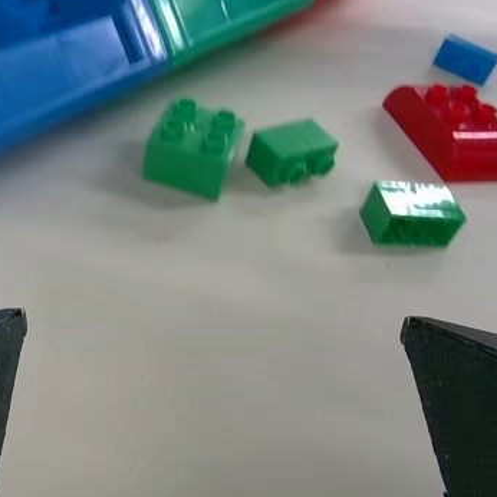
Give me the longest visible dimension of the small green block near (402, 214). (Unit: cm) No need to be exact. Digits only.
4
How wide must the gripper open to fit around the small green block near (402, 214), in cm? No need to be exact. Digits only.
2
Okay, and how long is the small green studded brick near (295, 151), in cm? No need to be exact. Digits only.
4
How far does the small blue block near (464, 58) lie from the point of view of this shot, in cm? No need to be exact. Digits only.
30
